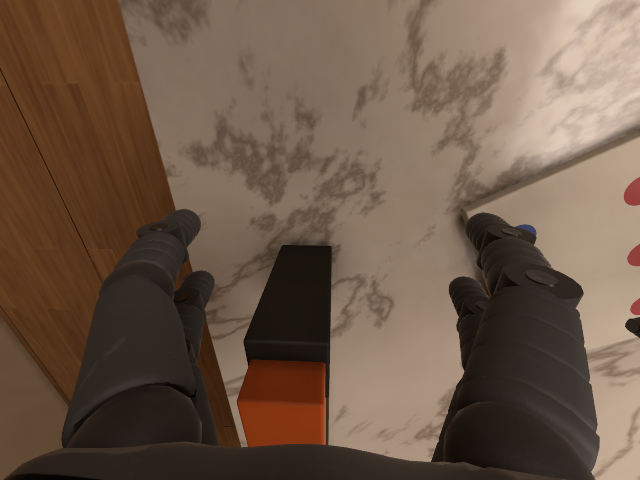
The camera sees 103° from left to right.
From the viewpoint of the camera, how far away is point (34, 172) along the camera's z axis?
3.887 feet

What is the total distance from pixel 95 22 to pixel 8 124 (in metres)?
0.631

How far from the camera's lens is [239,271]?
0.268m

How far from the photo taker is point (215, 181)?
0.226 meters

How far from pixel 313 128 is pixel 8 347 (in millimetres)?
2644

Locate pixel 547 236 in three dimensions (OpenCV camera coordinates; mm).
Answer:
(198, -3, 220)

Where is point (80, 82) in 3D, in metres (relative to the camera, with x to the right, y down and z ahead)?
(-0.954, -0.628, 1.008)

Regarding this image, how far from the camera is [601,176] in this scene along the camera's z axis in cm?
19.6

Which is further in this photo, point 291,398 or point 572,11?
point 572,11

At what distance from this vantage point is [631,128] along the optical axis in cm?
19.1

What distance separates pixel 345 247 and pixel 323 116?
118mm

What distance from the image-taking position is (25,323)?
1.646 m

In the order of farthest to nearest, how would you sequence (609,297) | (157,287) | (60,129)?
(60,129), (609,297), (157,287)

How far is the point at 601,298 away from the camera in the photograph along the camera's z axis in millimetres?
246

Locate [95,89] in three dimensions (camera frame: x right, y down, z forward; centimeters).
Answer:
(-90.2, -60.5, 101.6)

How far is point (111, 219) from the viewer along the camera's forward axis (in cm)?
127.4

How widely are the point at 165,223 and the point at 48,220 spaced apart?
178.2 cm

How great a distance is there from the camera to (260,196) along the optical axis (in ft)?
0.756

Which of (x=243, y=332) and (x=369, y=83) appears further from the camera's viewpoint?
(x=243, y=332)

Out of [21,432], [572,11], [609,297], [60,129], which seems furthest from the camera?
[21,432]

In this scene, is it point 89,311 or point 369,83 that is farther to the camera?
point 89,311

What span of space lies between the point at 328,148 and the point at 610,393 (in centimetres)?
46.8

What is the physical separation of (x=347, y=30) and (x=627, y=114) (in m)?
0.216
